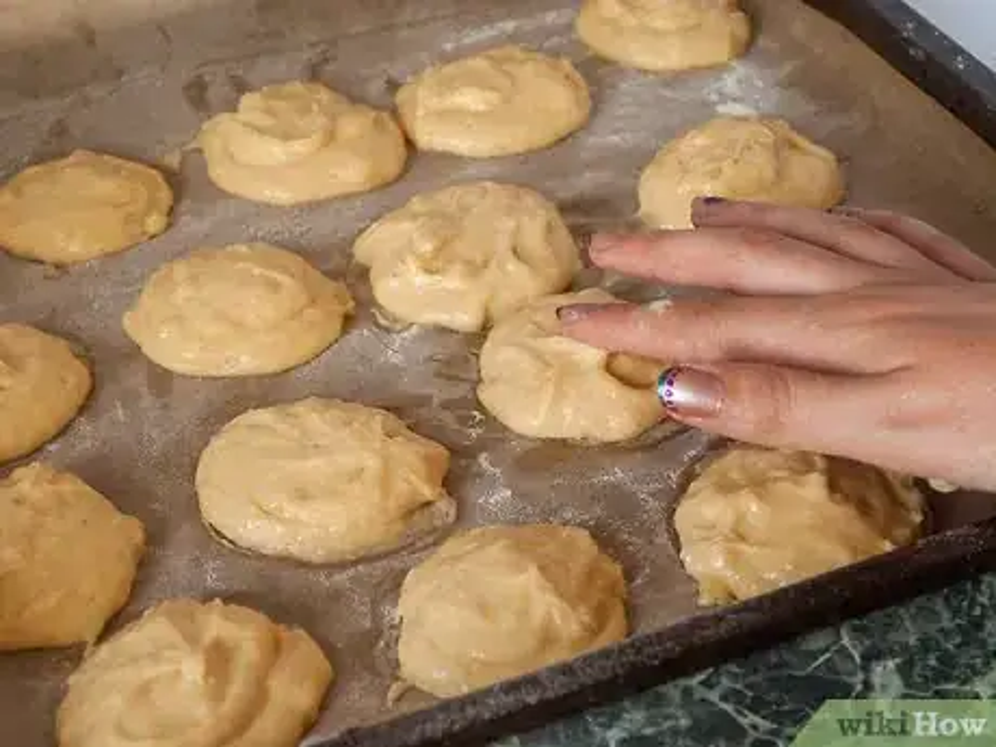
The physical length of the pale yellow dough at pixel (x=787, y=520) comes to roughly 0.063 m.
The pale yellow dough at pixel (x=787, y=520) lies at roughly 0.512 m from the camera.
